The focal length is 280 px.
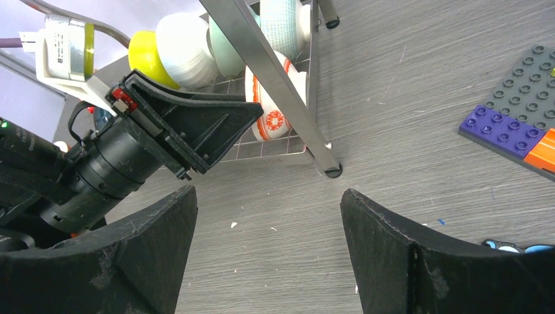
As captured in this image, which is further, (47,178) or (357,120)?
(357,120)

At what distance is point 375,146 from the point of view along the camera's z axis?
35.8 centimetres

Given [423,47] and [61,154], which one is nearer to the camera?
[61,154]

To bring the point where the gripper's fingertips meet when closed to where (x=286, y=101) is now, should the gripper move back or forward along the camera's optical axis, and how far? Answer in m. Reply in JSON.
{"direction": "forward", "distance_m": 0.088}

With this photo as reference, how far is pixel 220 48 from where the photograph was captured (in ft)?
1.244

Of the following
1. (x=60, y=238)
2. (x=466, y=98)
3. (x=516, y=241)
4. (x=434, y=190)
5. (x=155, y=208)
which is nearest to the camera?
(x=155, y=208)

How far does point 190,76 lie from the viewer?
43.5cm

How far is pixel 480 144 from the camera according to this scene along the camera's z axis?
0.999 feet

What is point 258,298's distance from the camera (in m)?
0.350

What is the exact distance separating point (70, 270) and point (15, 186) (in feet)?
0.663

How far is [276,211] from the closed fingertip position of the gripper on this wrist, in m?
0.240

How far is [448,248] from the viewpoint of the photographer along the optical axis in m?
0.070

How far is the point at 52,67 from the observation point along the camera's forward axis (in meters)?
0.199

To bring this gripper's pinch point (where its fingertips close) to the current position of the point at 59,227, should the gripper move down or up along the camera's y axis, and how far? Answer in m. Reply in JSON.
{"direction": "down", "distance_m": 0.039}

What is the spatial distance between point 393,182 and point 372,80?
15.3 cm

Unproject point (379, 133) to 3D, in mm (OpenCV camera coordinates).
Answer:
(135, -35, 362)

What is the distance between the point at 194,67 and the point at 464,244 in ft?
1.390

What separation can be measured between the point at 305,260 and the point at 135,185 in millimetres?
210

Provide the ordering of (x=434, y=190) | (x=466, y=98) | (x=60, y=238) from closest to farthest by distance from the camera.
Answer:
(x=60, y=238), (x=434, y=190), (x=466, y=98)

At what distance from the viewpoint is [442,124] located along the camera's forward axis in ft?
1.087

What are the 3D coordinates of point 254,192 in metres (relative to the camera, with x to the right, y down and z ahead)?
(-0.029, 0.046, 0.411)

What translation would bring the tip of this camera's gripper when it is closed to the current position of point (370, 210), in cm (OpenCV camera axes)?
(4.0, 0.1, -4.2)

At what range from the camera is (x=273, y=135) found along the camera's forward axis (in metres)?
0.335

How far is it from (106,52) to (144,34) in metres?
0.434

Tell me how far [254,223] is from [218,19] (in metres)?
0.282

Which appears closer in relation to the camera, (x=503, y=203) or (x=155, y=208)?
(x=155, y=208)

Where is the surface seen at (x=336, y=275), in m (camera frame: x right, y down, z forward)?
(0.071, 0.131, 0.320)
